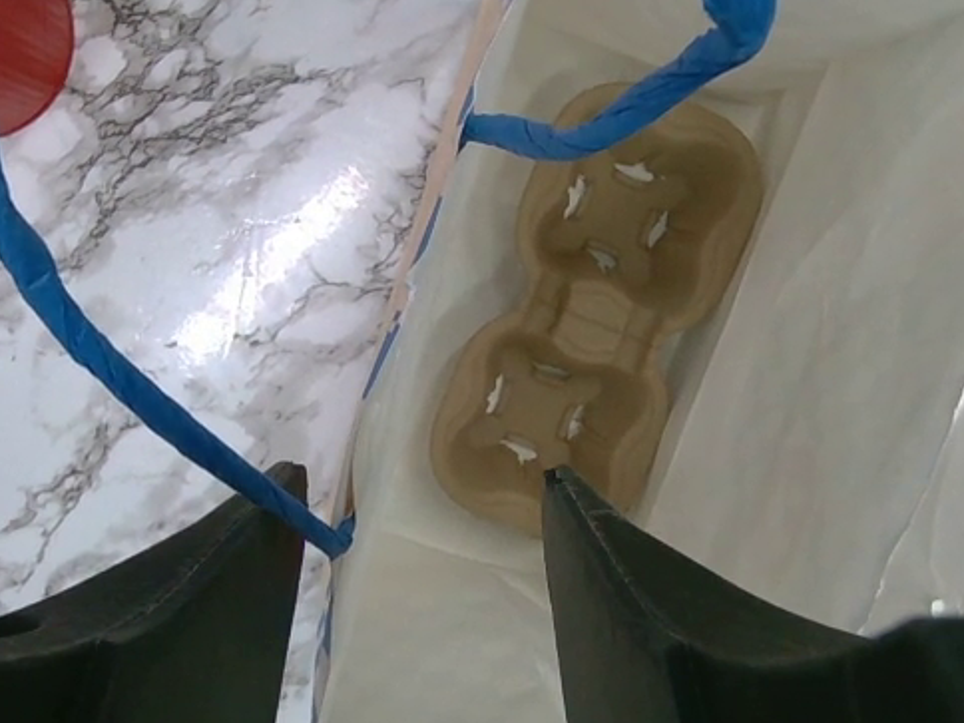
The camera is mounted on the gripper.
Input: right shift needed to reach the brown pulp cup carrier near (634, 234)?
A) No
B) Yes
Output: B
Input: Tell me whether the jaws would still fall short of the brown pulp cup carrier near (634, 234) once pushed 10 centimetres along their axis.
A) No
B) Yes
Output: B
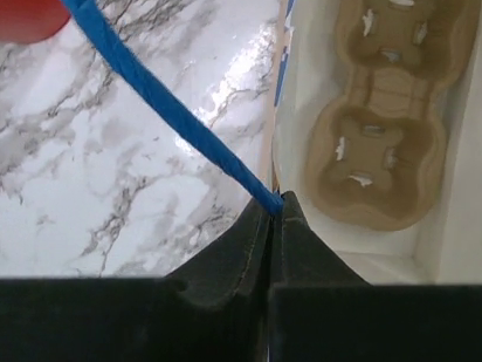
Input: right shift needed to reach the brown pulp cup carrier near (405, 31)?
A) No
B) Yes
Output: B
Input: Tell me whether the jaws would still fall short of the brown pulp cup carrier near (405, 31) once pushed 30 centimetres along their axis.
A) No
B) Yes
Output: A
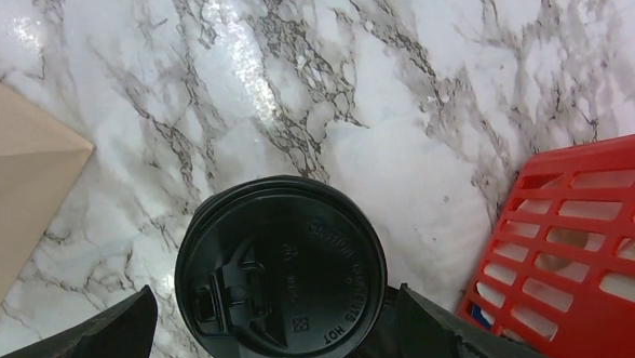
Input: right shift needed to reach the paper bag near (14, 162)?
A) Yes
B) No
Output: B
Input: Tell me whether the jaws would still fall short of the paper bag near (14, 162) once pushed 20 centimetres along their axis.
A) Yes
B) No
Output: B
